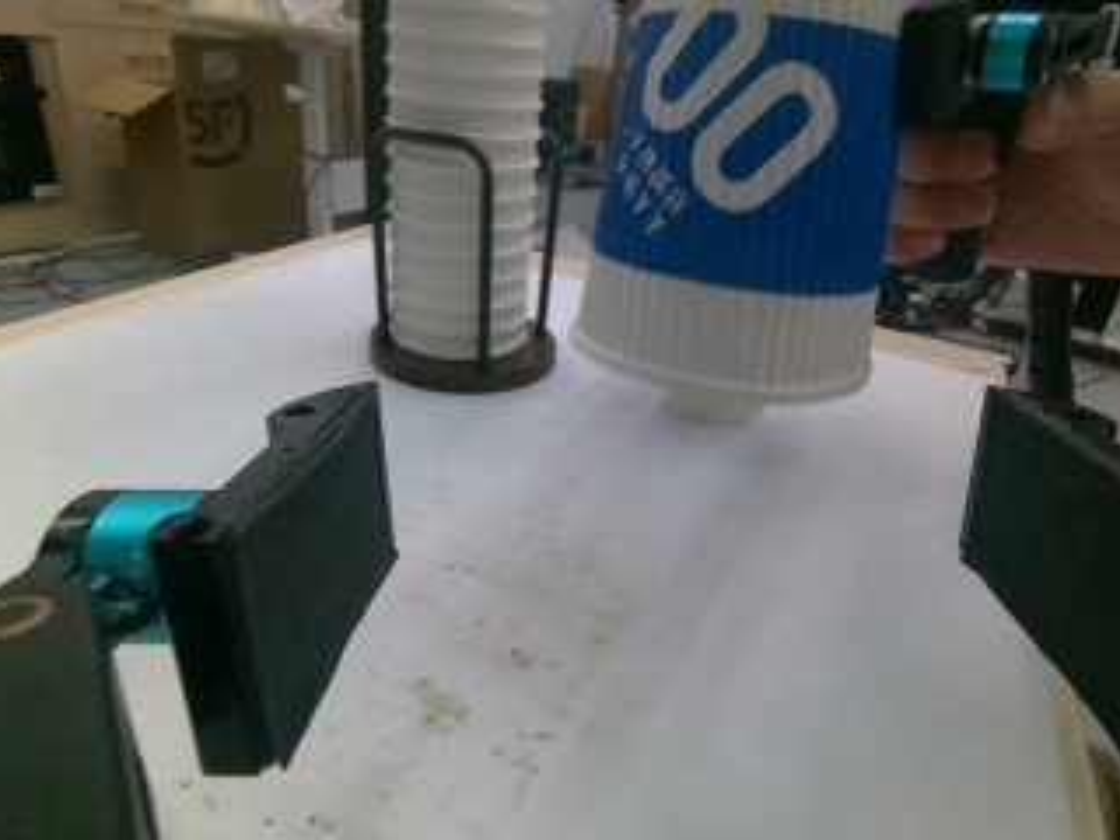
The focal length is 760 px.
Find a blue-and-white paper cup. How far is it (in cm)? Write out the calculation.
Location: (736, 271)
Endpoints: (607, 186), (884, 220)
Apparent size = √((884 − 607)² + (220 − 186)²) = 279 px
True size ≈ 6.0 cm
Distance from the camera = focal length × true size / apparent size = 760 × 6.0 / 279 = 16.3 cm
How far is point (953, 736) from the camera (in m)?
0.23
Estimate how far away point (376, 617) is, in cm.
25.2
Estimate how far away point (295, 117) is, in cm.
247.2
